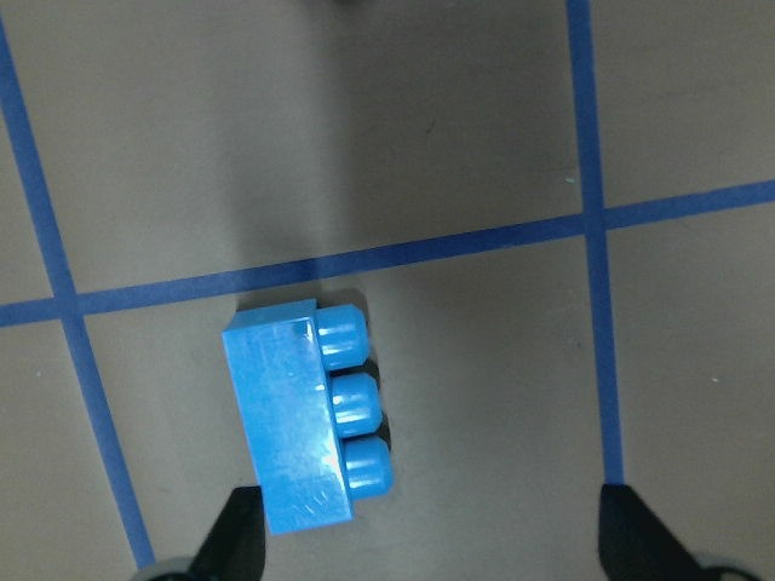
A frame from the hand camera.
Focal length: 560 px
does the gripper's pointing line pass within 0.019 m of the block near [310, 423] No.
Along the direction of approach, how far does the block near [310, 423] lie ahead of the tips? Estimated 2.7 in.
